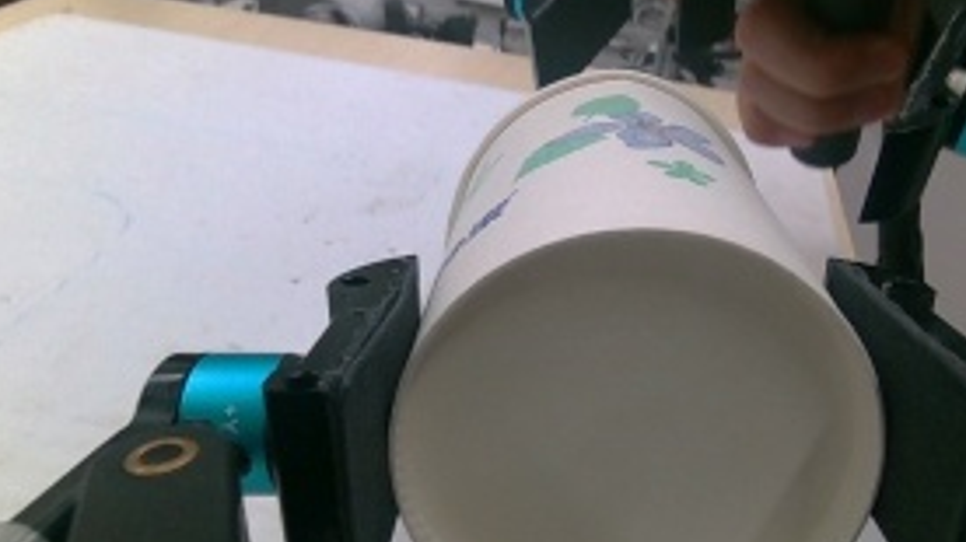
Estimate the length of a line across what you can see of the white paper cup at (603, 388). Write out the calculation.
Actual size: about 5.2 cm
Endpoints: (405, 512), (803, 265)
Apparent size = sqrt((803 - 405)^2 + (512 - 265)^2) = 468 px
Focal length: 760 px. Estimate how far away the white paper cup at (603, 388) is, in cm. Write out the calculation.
Distance = focal length * actual size / apparent size = 760 * 5.2 / 468 = 8.4 cm
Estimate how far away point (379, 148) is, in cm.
39.4
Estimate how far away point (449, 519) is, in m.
0.09
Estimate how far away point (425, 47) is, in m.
0.55
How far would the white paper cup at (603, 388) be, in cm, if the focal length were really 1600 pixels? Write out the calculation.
Distance = focal length * actual size / apparent size = 1600 * 5.2 / 468 = 17.8 cm
